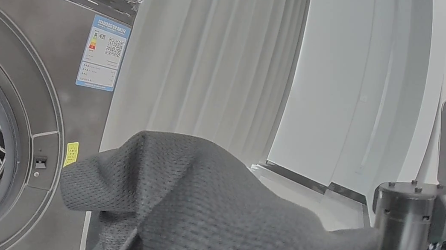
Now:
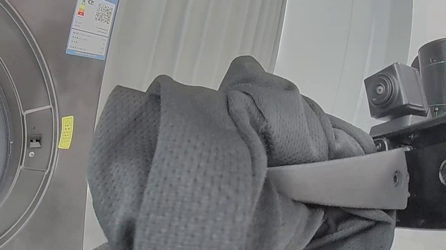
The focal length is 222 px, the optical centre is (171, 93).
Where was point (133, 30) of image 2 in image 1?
[148, 52]
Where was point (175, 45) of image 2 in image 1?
[189, 68]
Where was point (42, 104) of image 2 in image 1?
[50, 129]
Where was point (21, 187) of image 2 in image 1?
[24, 201]
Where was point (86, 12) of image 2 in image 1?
[97, 46]
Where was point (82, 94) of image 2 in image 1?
[89, 122]
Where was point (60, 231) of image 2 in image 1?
[57, 245]
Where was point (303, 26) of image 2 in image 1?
[321, 53]
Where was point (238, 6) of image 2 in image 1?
[255, 31]
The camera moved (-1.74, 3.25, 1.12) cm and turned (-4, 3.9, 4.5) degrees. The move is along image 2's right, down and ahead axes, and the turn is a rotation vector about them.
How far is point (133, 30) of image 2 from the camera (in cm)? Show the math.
Match in image 1: (148, 52)
Lens distortion: small
With the camera's turn undone = (148, 52) rotated by (4, -3.9, -4.5) degrees = (128, 38)
Disparity in y = 38 − 30 = 8 px, too small to triangulate
Depth ≈ 91.5 cm
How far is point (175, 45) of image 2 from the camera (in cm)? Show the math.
Match in image 1: (189, 68)
Lens distortion: small
With the camera's turn undone = (189, 68) rotated by (4, -3.9, -4.5) degrees = (171, 52)
Disparity in y = 52 − 45 = 7 px, too small to triangulate
Depth ≈ 106.5 cm
